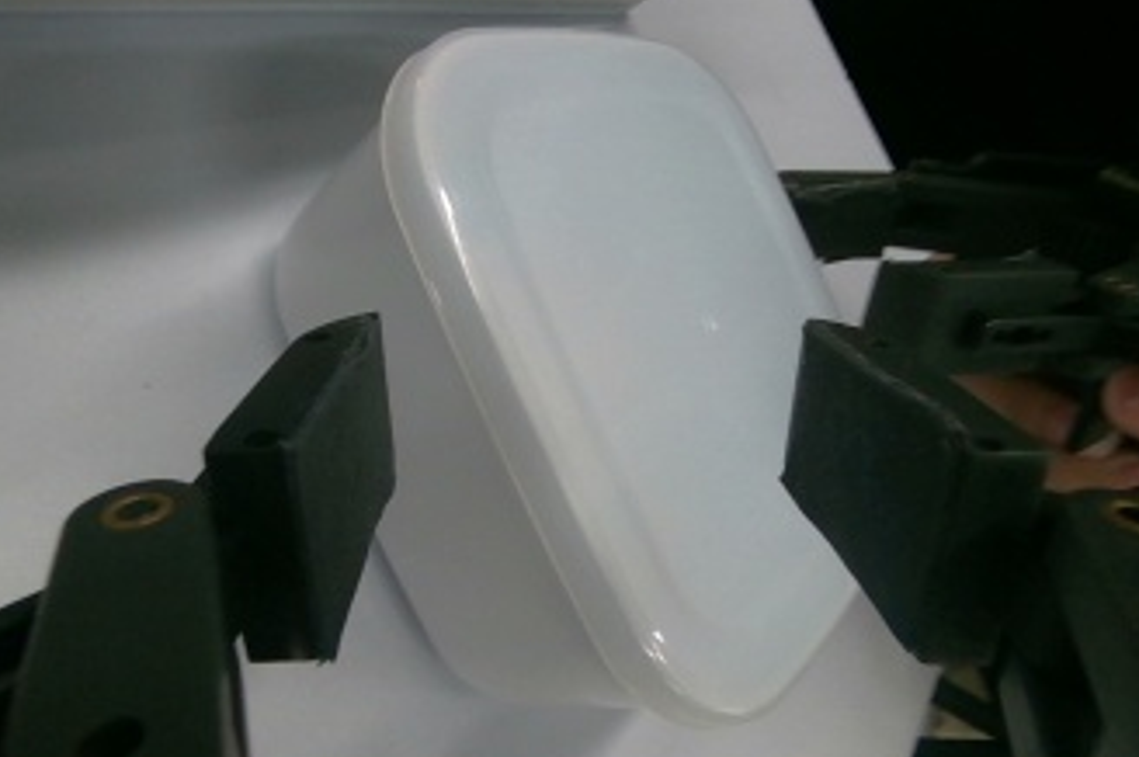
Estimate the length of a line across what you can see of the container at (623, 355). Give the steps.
Physical size ≈ 12.0 cm
Opposite edges: (437, 39), (736, 716)
Size in pixels = √((736 - 437)² + (716 - 39)²) = 740 px
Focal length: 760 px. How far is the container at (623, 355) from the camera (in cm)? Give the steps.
Distance = focal length · physical size / size in pixels = 760 · 12.0 / 740 = 12.3 cm
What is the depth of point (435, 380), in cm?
12.3
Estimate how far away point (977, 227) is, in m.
0.205
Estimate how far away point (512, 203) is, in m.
0.121
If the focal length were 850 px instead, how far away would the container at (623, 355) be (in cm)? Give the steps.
Distance = focal length · physical size / size in pixels = 850 · 12.0 / 740 = 13.8 cm
